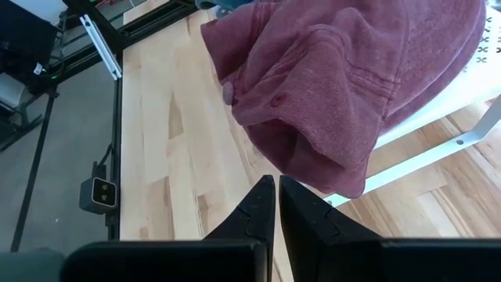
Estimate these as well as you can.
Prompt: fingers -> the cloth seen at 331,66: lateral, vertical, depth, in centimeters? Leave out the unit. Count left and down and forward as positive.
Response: [-2.7, -4.7, +3.3]

